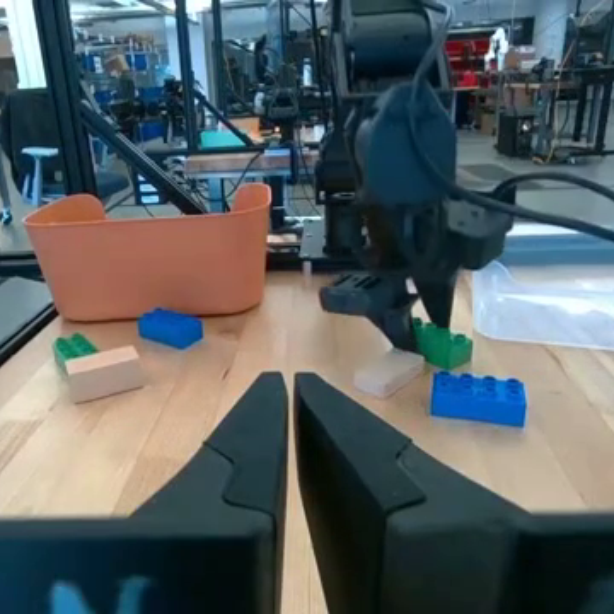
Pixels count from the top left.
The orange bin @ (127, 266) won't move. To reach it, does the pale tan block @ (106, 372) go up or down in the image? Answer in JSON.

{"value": "up"}

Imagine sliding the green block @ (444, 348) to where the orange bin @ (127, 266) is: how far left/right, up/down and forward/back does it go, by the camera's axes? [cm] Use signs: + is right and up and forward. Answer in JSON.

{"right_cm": -29.1, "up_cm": 7.7, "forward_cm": 11.7}

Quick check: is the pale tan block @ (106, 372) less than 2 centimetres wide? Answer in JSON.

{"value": false}

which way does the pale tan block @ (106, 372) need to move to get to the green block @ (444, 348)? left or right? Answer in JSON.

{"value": "right"}

